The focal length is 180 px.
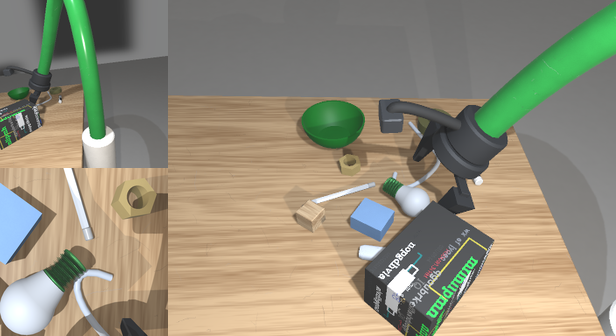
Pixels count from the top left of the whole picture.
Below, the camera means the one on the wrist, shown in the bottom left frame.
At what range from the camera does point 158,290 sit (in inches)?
7.66

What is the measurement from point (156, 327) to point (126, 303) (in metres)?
0.04

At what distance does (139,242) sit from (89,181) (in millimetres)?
79

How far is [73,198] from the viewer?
0.17 m

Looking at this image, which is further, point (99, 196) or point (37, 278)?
point (99, 196)

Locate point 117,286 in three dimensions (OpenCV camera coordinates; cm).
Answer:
(3.2, 3.4, 18.3)

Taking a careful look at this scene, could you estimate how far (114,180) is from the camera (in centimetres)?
18.0

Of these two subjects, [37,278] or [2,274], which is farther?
[2,274]

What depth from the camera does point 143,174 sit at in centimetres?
18.8

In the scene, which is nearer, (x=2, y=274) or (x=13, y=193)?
(x=13, y=193)

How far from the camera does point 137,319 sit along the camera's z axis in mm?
189

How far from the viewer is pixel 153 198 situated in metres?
0.17

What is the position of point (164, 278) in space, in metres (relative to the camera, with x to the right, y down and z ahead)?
(0.081, 0.027, 0.196)

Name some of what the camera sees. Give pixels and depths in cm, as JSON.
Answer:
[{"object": "bulb", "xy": [38, 295], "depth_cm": 12.5}, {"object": "nut", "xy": [141, 195], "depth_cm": 17.9}, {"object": "block", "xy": [1, 223], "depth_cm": 12.9}, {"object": "pencil", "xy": [78, 203], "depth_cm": 16.4}]

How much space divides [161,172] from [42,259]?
0.486ft

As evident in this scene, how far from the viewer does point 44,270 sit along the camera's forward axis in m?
0.14

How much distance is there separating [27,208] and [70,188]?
0.05m

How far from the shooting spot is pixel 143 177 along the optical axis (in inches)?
7.39
